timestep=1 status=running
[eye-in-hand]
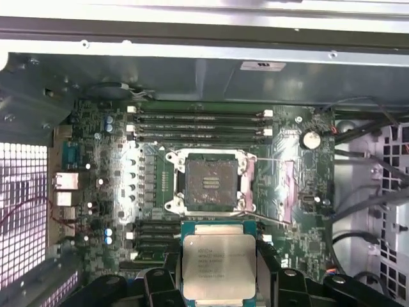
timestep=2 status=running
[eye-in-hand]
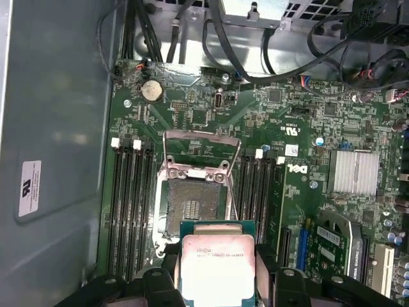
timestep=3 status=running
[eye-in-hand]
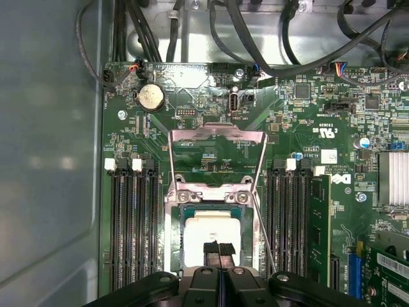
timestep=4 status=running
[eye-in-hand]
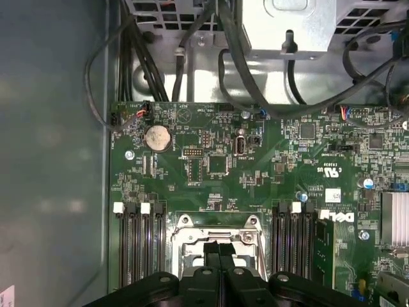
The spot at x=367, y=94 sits 22.4cm from the camera.
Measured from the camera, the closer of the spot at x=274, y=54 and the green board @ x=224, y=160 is the spot at x=274, y=54.
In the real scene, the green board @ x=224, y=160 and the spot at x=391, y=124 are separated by 14.1cm, point to point.
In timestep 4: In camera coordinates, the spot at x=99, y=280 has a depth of 19.6cm.
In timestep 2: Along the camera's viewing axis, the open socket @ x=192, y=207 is 25.3cm out.
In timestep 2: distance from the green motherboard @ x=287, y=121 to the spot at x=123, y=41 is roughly 19.2cm
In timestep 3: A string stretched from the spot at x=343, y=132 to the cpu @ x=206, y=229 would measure 13.7cm.
